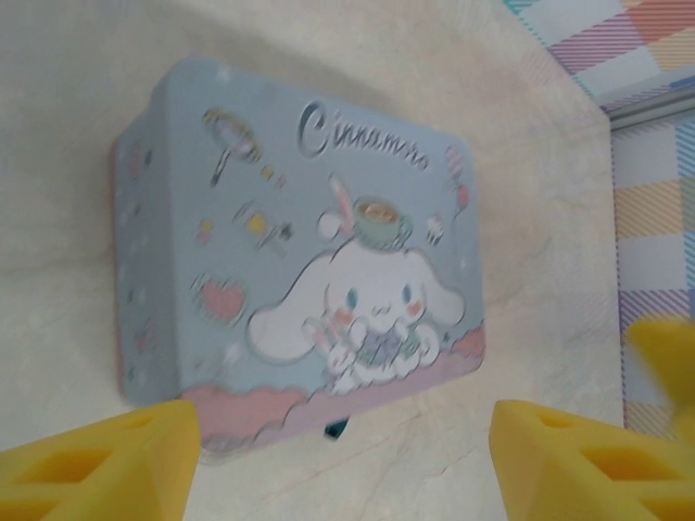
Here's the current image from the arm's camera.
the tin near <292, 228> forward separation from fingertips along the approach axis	7.8 cm
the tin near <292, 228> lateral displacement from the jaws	1.8 cm to the left
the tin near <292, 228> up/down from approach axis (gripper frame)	1.5 cm up
